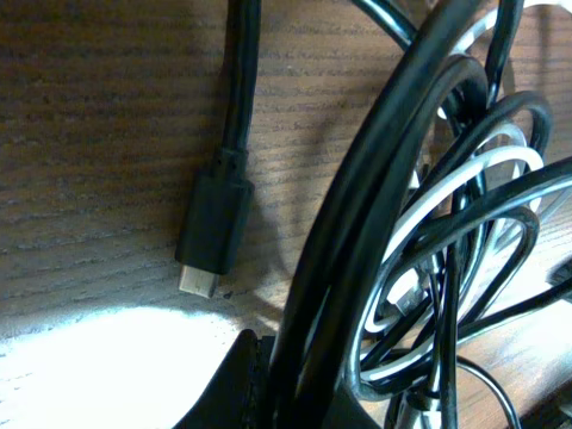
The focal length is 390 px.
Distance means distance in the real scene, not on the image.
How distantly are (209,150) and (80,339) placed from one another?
0.049 metres

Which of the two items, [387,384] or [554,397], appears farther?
[554,397]

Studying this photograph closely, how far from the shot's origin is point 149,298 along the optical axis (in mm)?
86

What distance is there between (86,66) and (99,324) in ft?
0.175

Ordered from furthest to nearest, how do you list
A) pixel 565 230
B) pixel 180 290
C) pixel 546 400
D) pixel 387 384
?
pixel 546 400 > pixel 565 230 > pixel 387 384 > pixel 180 290

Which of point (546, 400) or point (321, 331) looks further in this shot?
point (546, 400)

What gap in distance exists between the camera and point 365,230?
0.070 metres

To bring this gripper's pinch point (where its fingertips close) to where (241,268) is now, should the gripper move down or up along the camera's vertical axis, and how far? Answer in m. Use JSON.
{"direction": "up", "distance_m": 0.020}

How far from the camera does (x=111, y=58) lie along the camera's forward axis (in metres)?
0.061

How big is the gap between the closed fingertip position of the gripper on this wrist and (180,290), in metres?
0.028

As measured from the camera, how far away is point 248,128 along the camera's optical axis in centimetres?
7.8

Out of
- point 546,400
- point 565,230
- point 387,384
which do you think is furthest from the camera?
point 546,400

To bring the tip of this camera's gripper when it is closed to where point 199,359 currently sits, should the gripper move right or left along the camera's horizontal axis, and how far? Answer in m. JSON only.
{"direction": "left", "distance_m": 0.021}

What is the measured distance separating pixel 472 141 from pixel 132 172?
77 mm

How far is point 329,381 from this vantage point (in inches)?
2.63

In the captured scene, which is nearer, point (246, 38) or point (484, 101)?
point (246, 38)

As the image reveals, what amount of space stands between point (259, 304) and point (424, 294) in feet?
0.175

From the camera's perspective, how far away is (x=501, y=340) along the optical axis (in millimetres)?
232

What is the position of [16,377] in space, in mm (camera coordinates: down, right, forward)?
(34, -56, 78)

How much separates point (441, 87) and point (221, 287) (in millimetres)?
66

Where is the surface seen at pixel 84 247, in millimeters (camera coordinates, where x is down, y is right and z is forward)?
(6, -39, 73)

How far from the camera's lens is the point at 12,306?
71 millimetres

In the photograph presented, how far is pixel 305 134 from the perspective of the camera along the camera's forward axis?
0.088 m

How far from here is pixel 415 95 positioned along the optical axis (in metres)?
0.065

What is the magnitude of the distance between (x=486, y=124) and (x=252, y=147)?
57mm

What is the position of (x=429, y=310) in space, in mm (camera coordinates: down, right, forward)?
(30, 45, 123)

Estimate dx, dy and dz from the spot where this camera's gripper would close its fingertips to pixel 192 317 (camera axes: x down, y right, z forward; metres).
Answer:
(-0.008, -0.020, 0.001)
